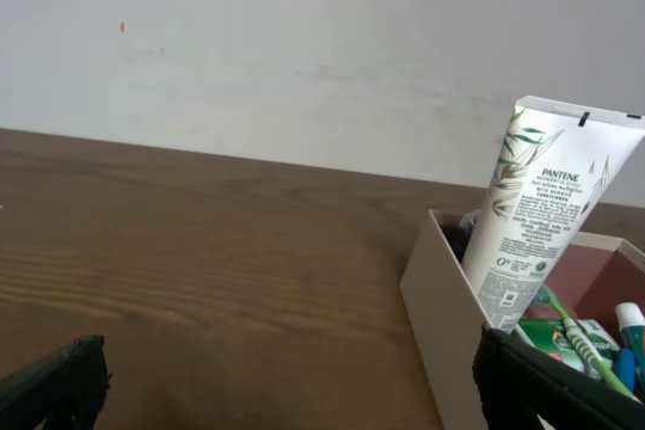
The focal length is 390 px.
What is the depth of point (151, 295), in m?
0.336
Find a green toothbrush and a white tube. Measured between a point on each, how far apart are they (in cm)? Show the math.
Green toothbrush: pixel (587, 351), depth ≈ 30.0 cm
White tube: pixel (571, 142), depth ≈ 22.6 cm
Gap in the image plane ≈ 16.4 cm
Depth gap = 30.0 − 22.6 = 7.4 cm
Straight-line distance = √(gap in the image plane² + depth gap²) = √(16.4² + 7.4²) = 18.0 cm
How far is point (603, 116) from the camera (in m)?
0.220
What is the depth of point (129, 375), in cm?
26.8
